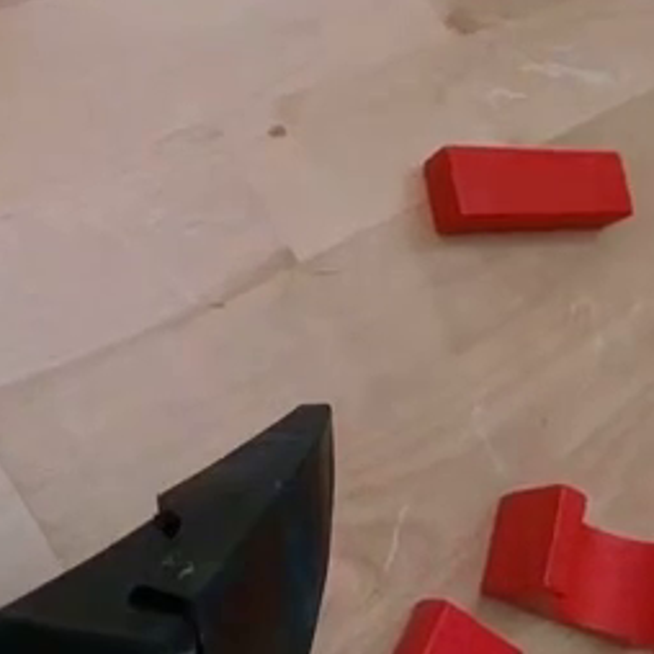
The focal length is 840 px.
Which way must the red block at column 500, row 189 move to be centred horizontally in the photo, right or left? -> Left.
Is the red block at column 500, row 189 narrower than a width of 1.6 centimetres? Reply YES or NO. -> NO.
